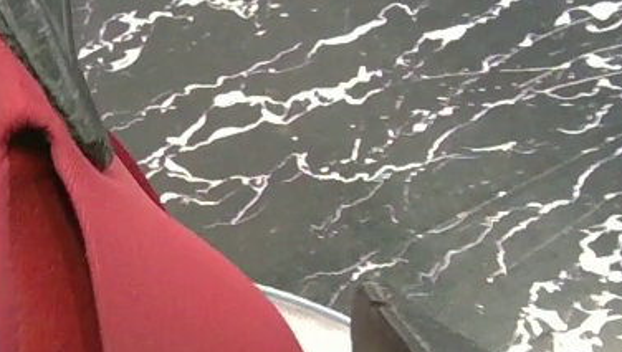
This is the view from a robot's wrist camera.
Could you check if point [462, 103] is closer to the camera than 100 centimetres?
yep

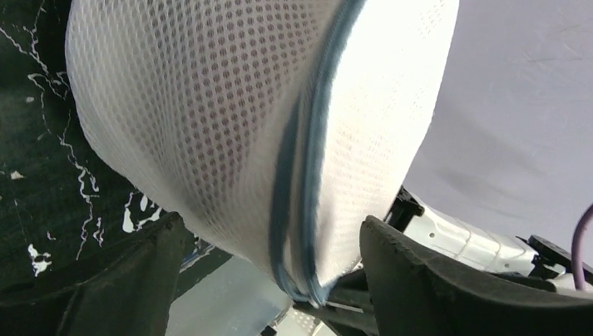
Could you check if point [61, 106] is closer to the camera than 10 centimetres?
nope

